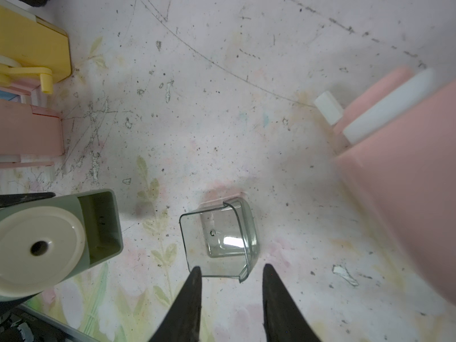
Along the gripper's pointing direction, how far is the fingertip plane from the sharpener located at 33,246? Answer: 2.4 cm.
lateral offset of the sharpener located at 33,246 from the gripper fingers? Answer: 12.5 cm left.
